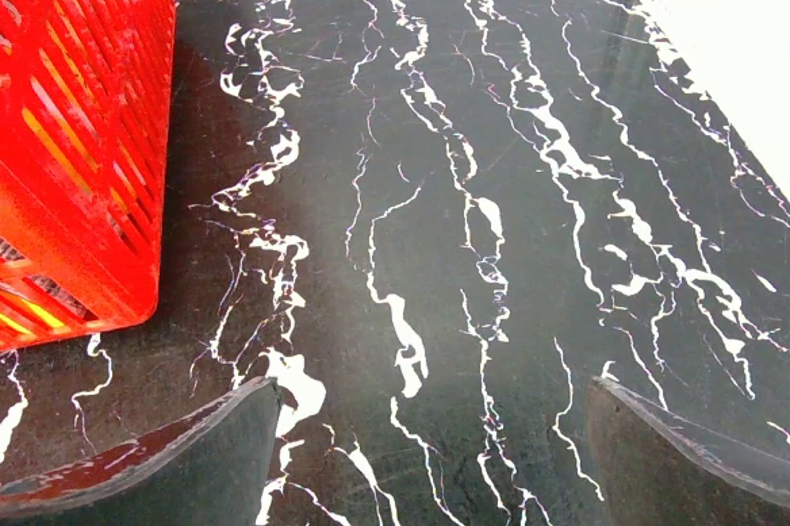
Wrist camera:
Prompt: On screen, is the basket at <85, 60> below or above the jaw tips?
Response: Above

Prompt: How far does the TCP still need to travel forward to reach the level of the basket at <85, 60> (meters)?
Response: 0.132 metres

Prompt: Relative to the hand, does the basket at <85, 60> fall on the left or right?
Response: Left

